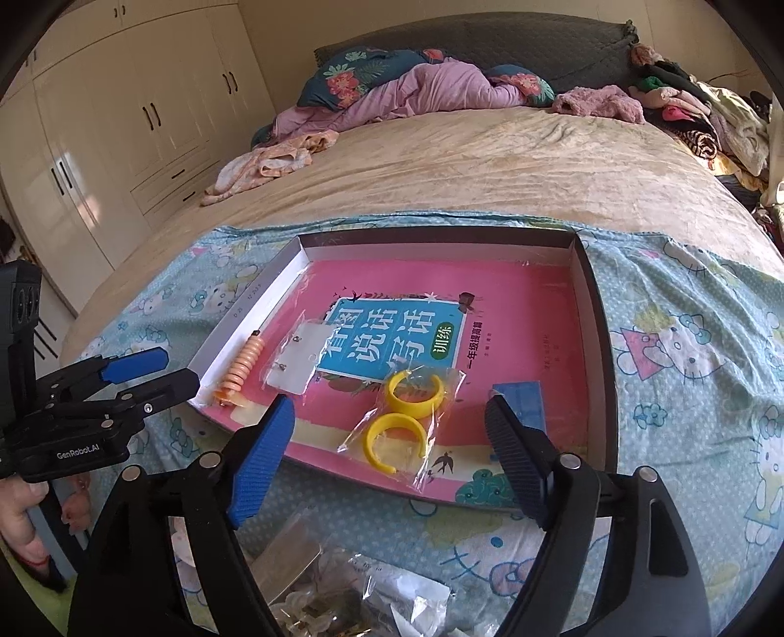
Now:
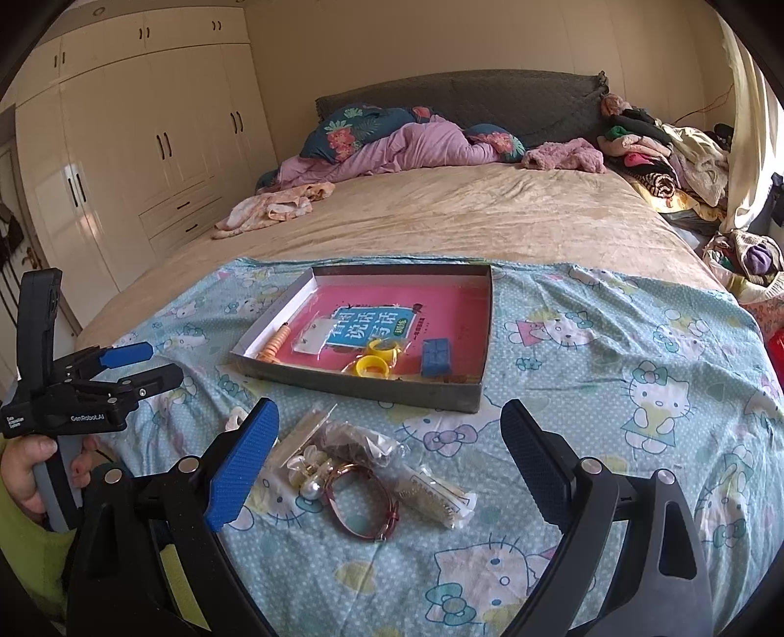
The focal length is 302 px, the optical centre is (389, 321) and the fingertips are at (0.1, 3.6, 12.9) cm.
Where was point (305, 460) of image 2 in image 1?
[289, 609]
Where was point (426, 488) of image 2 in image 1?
out of view
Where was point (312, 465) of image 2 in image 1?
[302, 619]
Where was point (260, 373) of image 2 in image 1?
[219, 421]
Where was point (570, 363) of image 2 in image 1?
[698, 410]
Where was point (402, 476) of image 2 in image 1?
out of view
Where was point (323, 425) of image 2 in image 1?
[314, 559]
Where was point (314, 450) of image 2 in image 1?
[302, 597]
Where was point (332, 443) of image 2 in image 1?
[332, 588]
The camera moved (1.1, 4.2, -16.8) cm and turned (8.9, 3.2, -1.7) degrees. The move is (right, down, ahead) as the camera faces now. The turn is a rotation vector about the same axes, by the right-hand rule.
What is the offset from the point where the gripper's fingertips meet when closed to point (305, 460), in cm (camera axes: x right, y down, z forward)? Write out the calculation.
Match in image 1: (289, 609)
Lens distortion: too large to triangulate
Depth by eye ≈ 23.7 cm
Right of the camera ≈ -7.4 cm
Down from the camera ≈ 12.1 cm
From the fingertips = (right, down, depth) − fingertips = (-7.4, 12.1, 23.7) − (0.1, 3.6, 12.9) = (-7.5, 8.5, 10.8) cm
If I closed now, would that point be between the fingertips? no
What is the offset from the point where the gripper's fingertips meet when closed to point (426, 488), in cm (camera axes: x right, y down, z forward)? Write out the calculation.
Match in image 1: out of view, so can't triangulate
Depth by eye ≈ 20.3 cm
Right of the camera ≈ 2.8 cm
Down from the camera ≈ 12.7 cm
From the fingertips = (right, down, depth) − fingertips = (2.8, 12.7, 20.3) − (0.1, 3.6, 12.9) = (2.7, 9.1, 7.4) cm
If I closed now, would that point be between the fingertips? no
